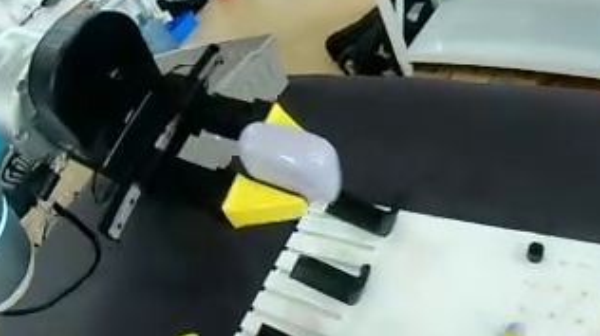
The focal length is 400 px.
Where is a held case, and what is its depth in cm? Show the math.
Pixel: (291, 160)
Endpoints: (239, 136), (341, 183)
Apparent span = √((341 - 239)² + (183 - 136)²) = 112 px
Actual span ≈ 5.4 cm
Distance = focal length × actual span / apparent span = 400 × 5.4 / 112 = 19.3 cm
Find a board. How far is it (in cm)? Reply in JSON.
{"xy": [431, 312], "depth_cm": 26.4}
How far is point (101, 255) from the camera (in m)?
0.437
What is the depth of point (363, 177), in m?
0.373
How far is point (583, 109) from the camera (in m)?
0.337
